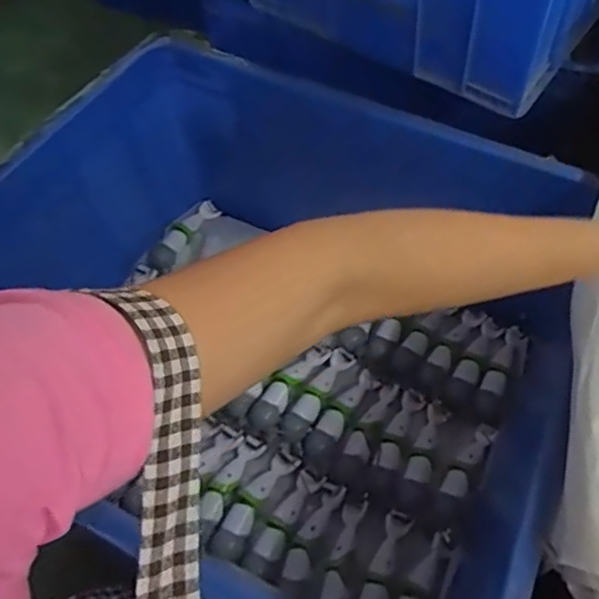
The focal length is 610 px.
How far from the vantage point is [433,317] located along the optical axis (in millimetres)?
862

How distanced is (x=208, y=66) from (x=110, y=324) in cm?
59.1

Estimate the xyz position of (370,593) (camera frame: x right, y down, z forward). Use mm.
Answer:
(80, 306, 684)

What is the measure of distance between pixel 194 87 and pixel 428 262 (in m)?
0.537

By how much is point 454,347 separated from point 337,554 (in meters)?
0.295

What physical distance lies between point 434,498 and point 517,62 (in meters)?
0.497

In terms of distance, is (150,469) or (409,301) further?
(409,301)

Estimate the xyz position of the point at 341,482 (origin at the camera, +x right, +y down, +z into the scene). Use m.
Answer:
(0.054, 0.211, 0.750)

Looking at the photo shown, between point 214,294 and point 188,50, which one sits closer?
point 214,294

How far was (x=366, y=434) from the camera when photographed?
771 mm

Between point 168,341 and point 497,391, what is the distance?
0.617 m

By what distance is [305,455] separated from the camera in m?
0.774

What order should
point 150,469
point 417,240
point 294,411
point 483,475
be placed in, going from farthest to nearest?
point 294,411 → point 483,475 → point 417,240 → point 150,469

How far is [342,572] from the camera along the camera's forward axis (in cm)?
71.5

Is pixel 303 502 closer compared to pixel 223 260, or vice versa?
pixel 223 260

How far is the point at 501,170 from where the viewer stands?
2.039 feet

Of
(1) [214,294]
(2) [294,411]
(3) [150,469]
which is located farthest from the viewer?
(2) [294,411]

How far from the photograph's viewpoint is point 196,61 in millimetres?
739

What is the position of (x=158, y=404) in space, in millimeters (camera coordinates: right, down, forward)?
(-52, 38, 247)

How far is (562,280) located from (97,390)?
0.976ft

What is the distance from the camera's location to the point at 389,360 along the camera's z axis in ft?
2.689

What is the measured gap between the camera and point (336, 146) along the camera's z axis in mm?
730

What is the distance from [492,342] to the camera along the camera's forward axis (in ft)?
2.711
